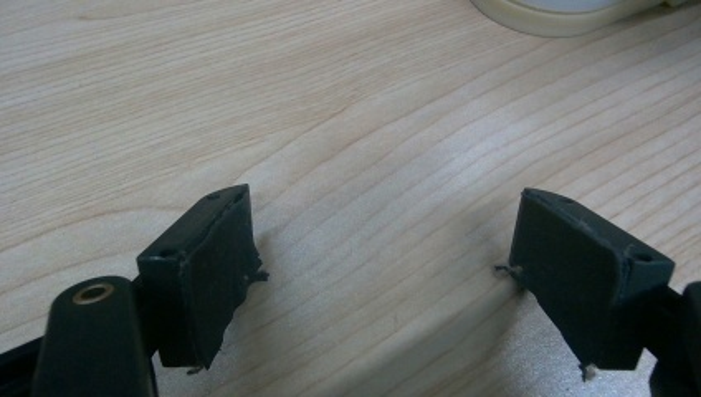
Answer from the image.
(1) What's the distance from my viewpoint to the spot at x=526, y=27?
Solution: roughly 145 mm
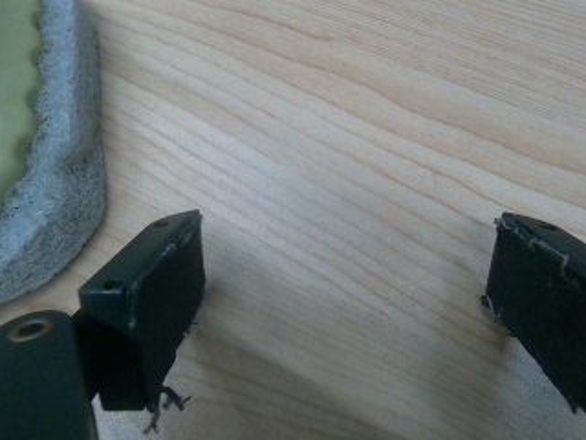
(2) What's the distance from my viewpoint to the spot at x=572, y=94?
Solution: roughly 134 mm
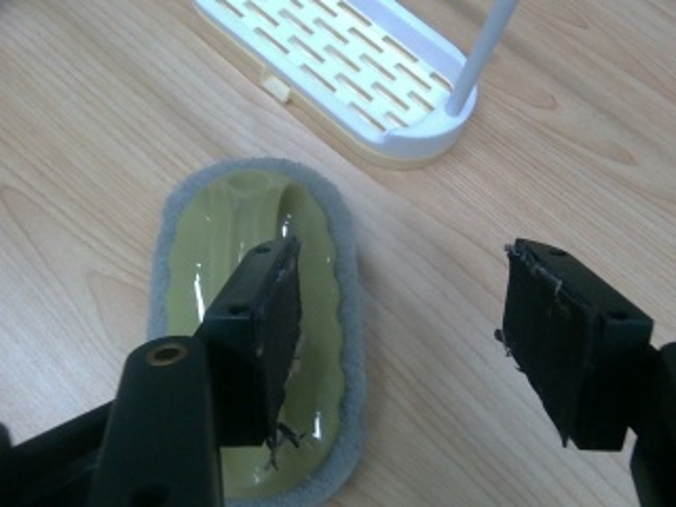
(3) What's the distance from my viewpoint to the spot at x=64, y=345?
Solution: roughly 186 mm
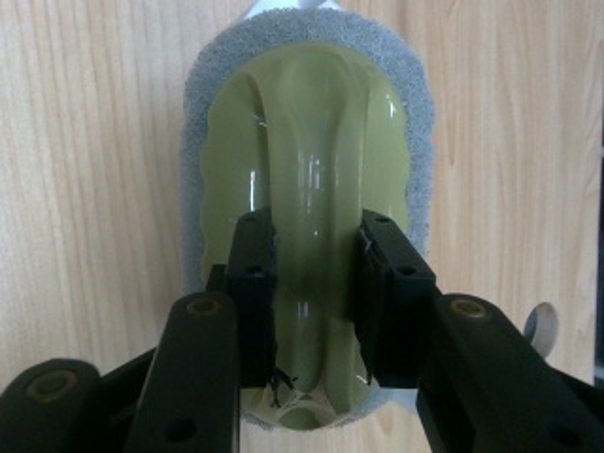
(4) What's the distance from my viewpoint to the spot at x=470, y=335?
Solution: roughly 65 mm
